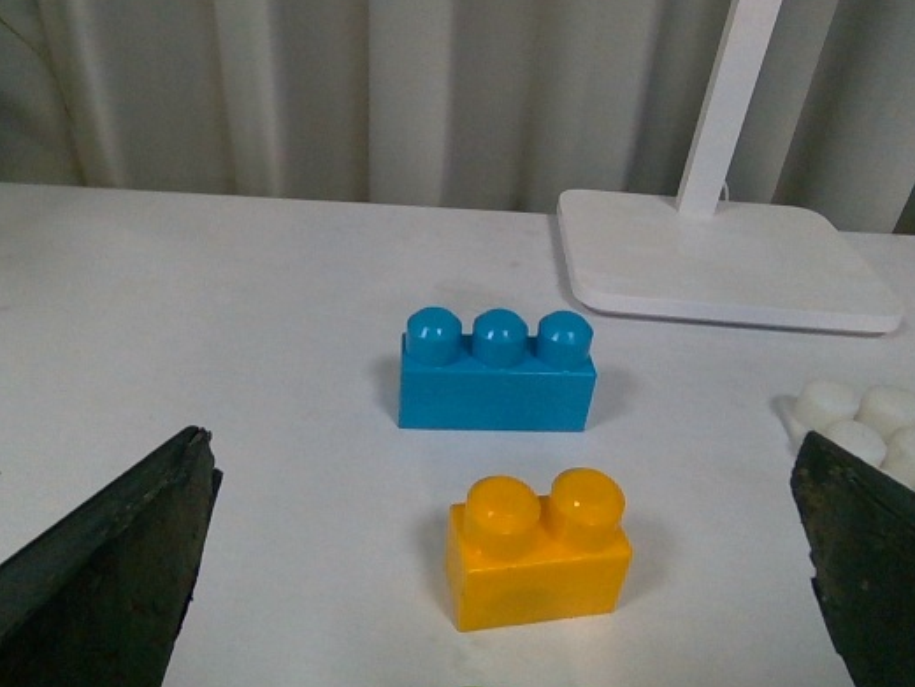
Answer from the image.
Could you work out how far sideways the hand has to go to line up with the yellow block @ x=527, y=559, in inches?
right by 0.9 in

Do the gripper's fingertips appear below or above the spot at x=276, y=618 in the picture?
above

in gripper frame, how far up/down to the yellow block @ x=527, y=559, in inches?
down by 5.1 in

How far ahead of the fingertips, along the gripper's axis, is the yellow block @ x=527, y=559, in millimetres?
94 mm

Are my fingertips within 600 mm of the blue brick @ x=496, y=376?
yes

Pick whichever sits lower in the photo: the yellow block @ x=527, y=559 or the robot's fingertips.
the yellow block @ x=527, y=559

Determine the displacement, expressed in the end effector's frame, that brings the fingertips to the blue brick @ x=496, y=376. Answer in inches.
right by 0.8 in; down by 4.9 in; forward by 8.0 in

